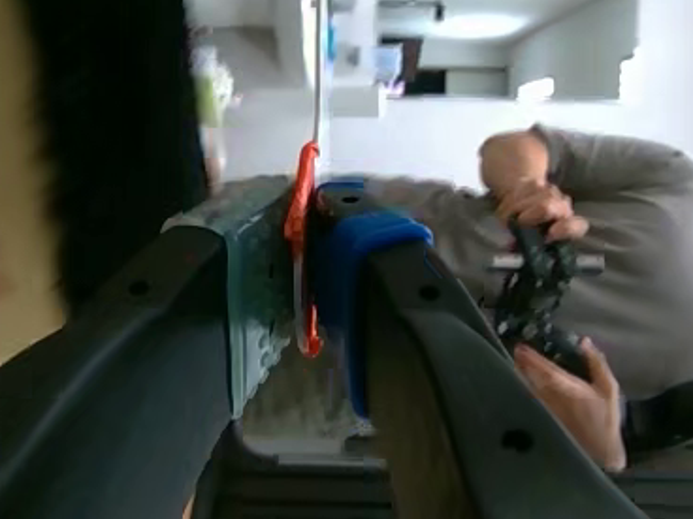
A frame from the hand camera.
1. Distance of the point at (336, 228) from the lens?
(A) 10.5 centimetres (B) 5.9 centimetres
A
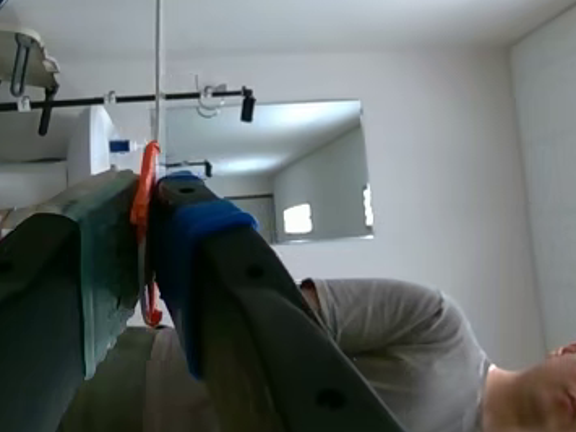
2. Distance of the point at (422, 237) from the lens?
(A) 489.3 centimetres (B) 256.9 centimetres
B
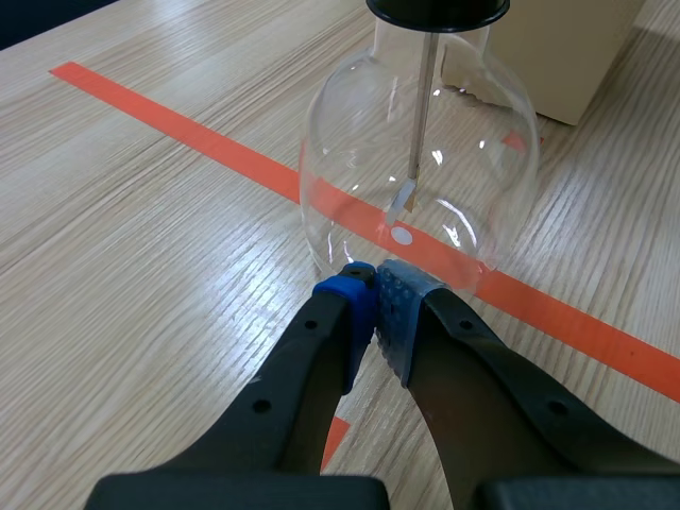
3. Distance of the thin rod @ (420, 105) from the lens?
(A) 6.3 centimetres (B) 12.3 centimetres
B
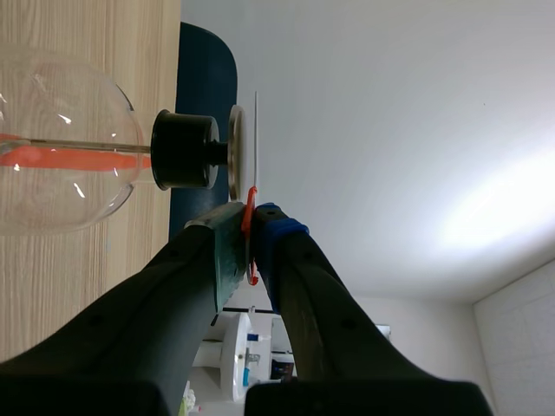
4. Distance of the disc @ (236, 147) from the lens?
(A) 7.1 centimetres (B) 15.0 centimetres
B
